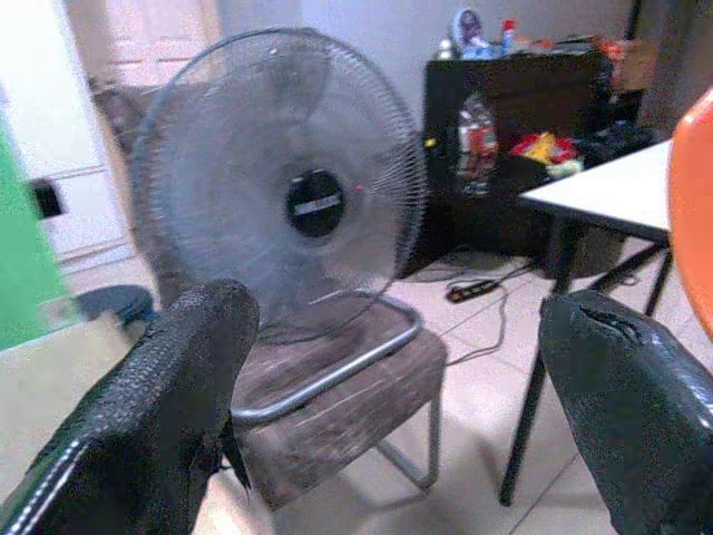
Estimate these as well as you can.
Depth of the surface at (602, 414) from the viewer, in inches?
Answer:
Roughly 3.0 inches.
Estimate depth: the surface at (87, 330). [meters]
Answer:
Roughly 0.408 meters.
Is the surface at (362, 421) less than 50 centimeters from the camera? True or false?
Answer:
False.
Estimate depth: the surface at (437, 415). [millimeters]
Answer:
Roughly 853 millimeters.
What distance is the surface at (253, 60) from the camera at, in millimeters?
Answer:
Roughly 542 millimeters.
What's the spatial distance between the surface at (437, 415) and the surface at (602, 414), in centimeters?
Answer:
Roughly 82.4 centimeters.
